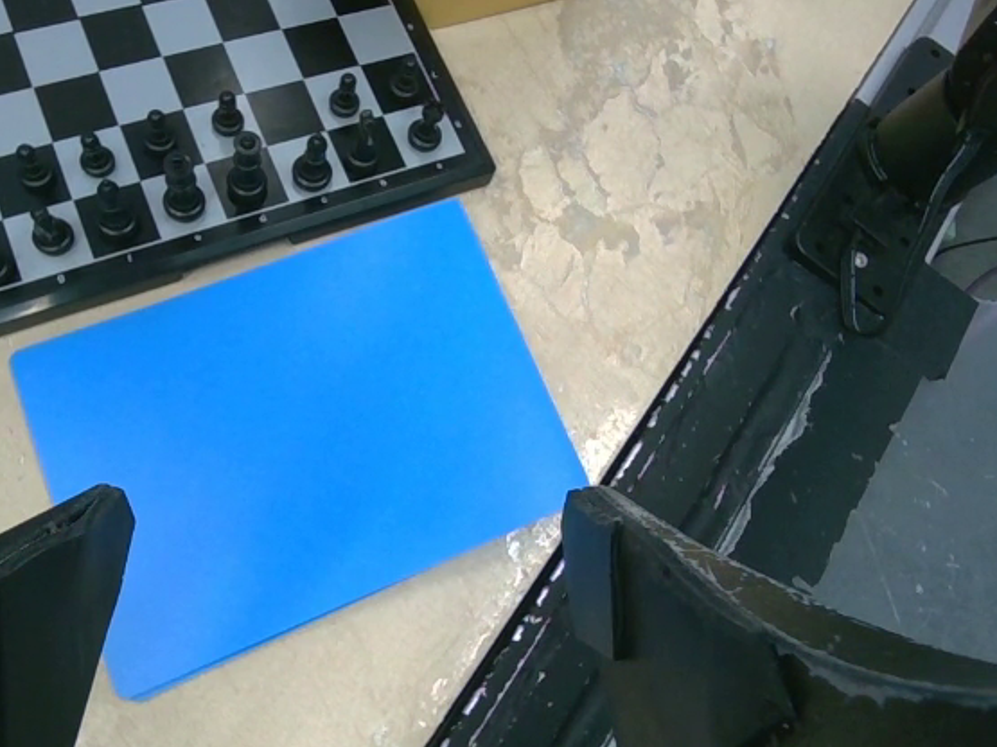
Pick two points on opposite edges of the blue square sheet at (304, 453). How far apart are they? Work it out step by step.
Real size ~ 15.7 cm
Opposite edges: (240, 275), (356, 598)
Size in pixels = sqrt((356 - 240)**2 + (598 - 275)**2) = 343 px
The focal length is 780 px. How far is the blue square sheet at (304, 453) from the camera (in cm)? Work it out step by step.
Distance = focal length * real size / size in pixels = 780 * 15.7 / 343 = 35.7 cm
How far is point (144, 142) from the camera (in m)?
0.36
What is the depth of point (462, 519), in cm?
34.8
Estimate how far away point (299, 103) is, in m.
0.39
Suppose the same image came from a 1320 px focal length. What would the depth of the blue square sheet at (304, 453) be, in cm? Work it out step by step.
Distance = focal length * real size / size in pixels = 1320 * 15.7 / 343 = 60.4 cm
